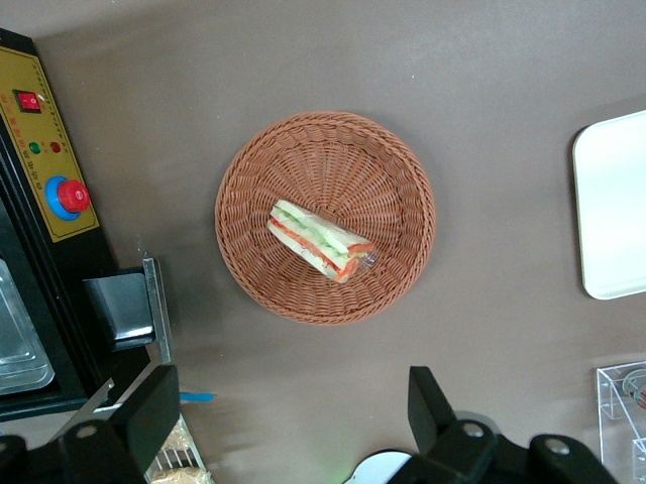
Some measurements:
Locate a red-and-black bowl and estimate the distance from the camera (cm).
Red-and-black bowl not visible.
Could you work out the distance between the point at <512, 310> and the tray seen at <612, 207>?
20.2 cm.
